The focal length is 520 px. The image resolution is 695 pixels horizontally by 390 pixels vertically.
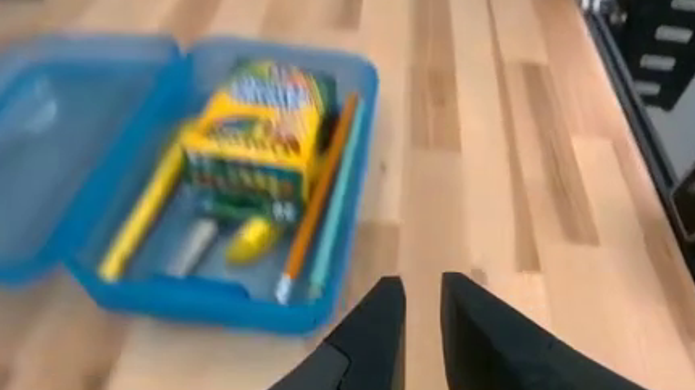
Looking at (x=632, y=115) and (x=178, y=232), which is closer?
(x=178, y=232)

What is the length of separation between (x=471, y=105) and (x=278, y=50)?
0.520 feet

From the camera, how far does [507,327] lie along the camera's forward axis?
0.077 m

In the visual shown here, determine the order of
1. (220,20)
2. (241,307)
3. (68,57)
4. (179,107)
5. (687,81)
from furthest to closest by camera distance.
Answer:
(687,81) → (220,20) → (68,57) → (179,107) → (241,307)

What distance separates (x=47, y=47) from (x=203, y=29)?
0.123 metres

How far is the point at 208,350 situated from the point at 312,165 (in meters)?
0.119

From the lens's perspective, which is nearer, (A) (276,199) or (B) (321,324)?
(B) (321,324)

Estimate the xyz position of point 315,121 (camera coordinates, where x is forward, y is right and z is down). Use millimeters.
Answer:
(324, -19, -45)

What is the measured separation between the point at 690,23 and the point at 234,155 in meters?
0.647

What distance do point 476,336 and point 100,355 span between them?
237 millimetres

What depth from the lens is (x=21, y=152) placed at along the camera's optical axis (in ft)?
1.157

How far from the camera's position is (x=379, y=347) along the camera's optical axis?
7.1 centimetres

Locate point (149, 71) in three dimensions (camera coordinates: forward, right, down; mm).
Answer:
(409, -152, -95)

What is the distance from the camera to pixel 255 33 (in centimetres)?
47.2

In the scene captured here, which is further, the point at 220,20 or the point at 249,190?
the point at 220,20

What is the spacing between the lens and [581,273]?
312mm

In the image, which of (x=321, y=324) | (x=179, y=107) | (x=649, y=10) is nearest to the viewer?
(x=321, y=324)

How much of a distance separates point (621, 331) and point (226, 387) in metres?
0.216

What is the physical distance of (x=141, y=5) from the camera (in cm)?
49.0

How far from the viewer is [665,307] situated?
0.297m

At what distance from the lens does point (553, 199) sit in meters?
0.354

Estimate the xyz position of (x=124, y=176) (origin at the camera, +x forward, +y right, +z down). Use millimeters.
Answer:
(311, -129, -11)

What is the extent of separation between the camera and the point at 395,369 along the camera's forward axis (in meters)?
0.066
